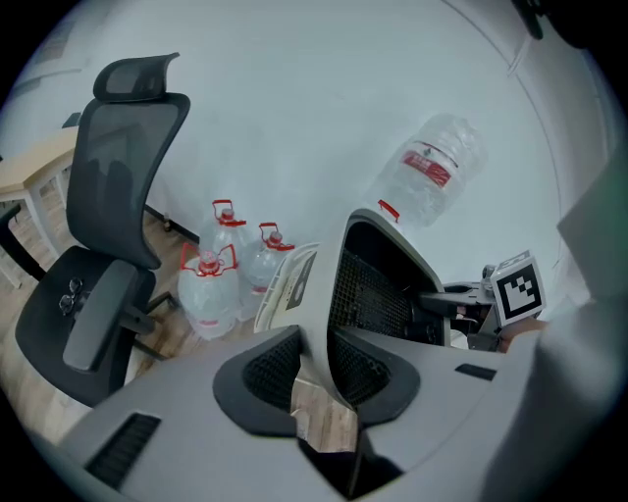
What is the distance between the camera and the spot at pixel [389, 190] (m)?
about 0.491 m
What is the distance between the camera and the spot at pixel [320, 182] (m)?
about 0.675 m
What is the distance between the camera and the spot at pixel [265, 134] (m)?
about 0.568 m
What is the distance between the camera and the spot at pixel [272, 157] (m)?
about 0.629 m
What is the distance between the camera and the spot at pixel [390, 178] (m)?
about 0.484 m
What is the distance between the camera and the spot at pixel [250, 173] (m)?
about 0.682 m
What's the depth to the spot at pixel [336, 137] (m)?
about 0.549 m
Distance between the spot at pixel [336, 137] and the spot at pixel [272, 157] please
Measure in m.
about 0.310 m
